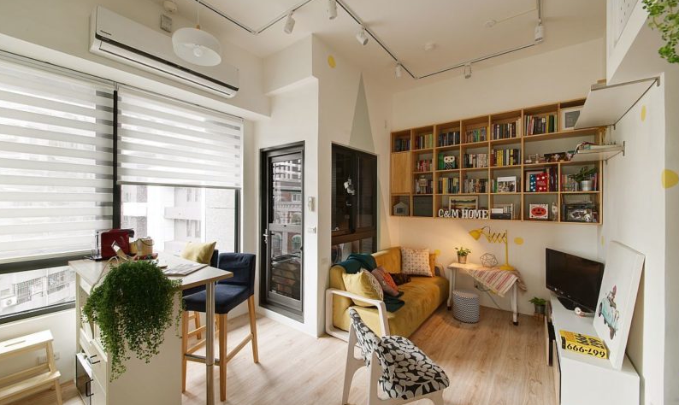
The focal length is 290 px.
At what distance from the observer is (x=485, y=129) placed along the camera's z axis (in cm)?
379

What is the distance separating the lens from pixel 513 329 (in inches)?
129

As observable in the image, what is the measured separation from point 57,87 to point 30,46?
0.37 meters

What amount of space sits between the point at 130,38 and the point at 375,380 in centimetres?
305

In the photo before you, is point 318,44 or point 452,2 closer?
point 452,2

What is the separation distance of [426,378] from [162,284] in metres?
1.59

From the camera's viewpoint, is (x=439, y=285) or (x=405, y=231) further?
(x=405, y=231)

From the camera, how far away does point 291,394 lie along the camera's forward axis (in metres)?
2.24

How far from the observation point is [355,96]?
3.72m

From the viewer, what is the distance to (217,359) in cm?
230

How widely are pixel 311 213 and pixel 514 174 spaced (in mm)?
2653

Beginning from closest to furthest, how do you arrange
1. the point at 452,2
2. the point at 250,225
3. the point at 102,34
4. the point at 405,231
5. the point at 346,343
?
the point at 102,34 < the point at 452,2 < the point at 346,343 < the point at 250,225 < the point at 405,231

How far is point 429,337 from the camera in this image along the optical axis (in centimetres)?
310

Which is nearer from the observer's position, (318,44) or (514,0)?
(514,0)

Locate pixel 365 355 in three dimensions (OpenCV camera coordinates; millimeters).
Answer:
(164, 969, 1834)

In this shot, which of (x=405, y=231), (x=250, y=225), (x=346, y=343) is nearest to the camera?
(x=346, y=343)

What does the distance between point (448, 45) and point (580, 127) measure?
1.57m

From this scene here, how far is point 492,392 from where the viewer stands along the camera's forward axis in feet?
7.43

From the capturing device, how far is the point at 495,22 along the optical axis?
9.17 ft

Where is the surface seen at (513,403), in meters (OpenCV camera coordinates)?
(1.28, 1.48, 2.15)

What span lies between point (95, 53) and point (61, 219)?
4.49ft

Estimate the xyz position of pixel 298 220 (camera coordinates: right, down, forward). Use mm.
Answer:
(-481, 204, 3395)

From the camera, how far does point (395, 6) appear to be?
8.50 ft
